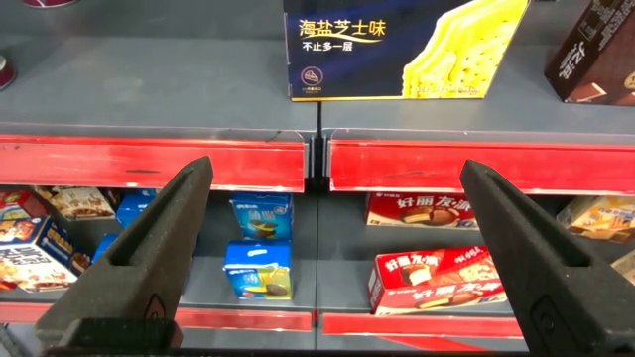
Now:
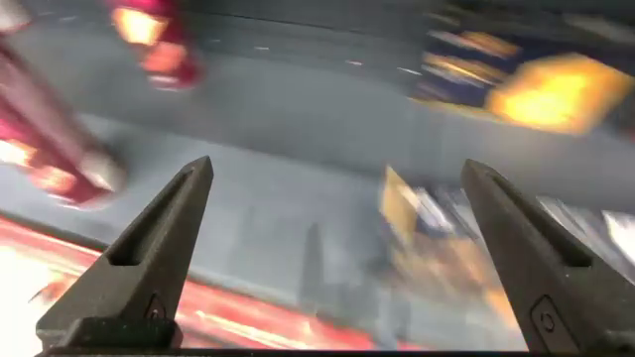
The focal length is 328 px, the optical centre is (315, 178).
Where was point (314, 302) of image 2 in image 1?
[224, 122]
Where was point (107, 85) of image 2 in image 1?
out of view
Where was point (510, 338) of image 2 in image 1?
[424, 113]
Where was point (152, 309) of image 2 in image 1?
on the gripper
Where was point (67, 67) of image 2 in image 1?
out of view
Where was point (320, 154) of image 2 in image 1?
[215, 20]
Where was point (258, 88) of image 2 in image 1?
out of view
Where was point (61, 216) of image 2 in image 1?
out of view
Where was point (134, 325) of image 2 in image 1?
on the gripper
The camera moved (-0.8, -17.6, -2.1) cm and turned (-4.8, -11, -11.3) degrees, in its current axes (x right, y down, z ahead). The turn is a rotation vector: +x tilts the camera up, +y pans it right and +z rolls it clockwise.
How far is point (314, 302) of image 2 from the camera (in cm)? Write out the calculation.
In image 1: (224, 122)
Lens distortion: small
Without the rotation = (224, 122) rotated by (4.8, 11, 11.3) degrees = (303, 85)
Shift in y = 85 − 302 = -217 px
Pixels from centre = 85 − 178 = -93 px
Depth = (focal length × move down − pixels from centre × move ahead) / shift = (328 × (-17.6) − (-93) × (-2.1)) / (-217) = (-5772.8 − 195.3) / (-217) = -5968.1 / (-217) = 27.5 cm
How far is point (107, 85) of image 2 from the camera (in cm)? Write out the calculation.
In image 1: out of view, so can't triangulate
Depth by eye ≈ 43.7 cm
